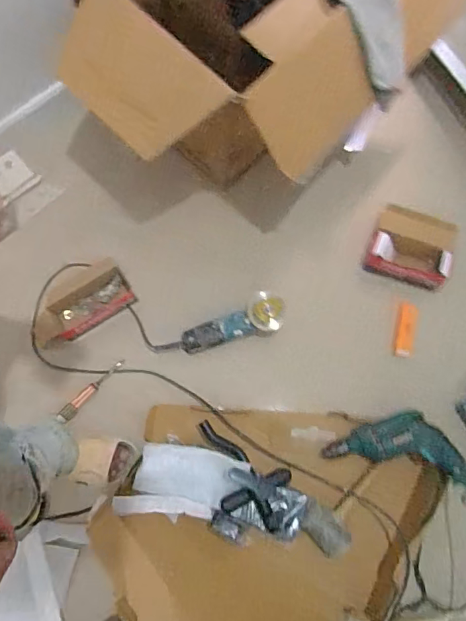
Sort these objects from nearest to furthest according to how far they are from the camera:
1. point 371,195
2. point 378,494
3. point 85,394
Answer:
1. point 378,494
2. point 85,394
3. point 371,195

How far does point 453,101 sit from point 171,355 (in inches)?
38.30

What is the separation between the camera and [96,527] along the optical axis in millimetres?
900

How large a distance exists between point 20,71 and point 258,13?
504 millimetres

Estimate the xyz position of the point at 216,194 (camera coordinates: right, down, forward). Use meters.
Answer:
(-0.043, -0.311, 1.248)

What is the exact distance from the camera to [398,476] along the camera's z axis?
1007 mm

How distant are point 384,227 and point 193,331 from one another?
550 millimetres

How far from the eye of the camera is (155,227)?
125.4cm

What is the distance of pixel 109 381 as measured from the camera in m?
1.12

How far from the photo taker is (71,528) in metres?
1.01

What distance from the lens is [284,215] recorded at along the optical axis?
123.0 cm

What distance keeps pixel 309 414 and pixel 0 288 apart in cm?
82.4

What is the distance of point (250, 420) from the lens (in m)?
1.09

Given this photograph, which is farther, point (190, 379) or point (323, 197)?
point (323, 197)

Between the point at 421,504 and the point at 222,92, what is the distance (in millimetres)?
909

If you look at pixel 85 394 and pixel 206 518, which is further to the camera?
pixel 85 394

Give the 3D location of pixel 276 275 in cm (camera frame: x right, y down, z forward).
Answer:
(11.3, -9.1, 121.4)

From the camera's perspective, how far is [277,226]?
1232 mm

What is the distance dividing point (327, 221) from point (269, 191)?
0.17 metres

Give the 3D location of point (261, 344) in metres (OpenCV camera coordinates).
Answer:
(0.072, 0.086, 1.164)

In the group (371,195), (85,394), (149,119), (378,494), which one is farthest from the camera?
(371,195)

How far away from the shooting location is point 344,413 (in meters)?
1.10
